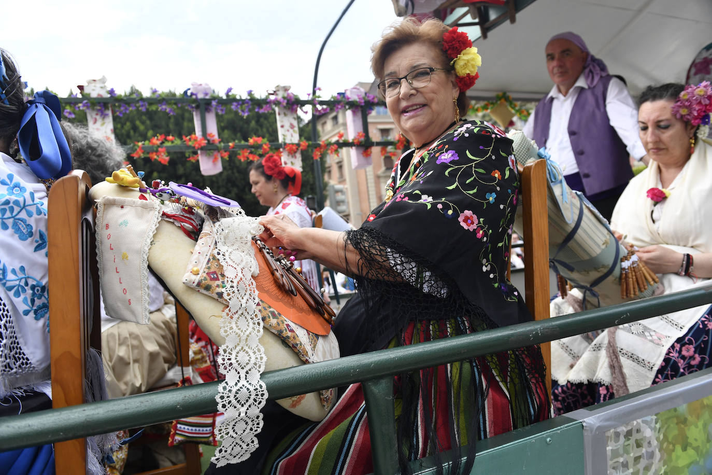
Measured end to end, the patterned fabric pouch at 125,255 is approximately 0.187 meters.
The depth of the patterned fabric pouch at 125,255 is 0.993 meters.
The actual distance between the blue ribbon bow at 44,137 and the patterned fabric pouch at 125,255 is close to 0.298 meters.
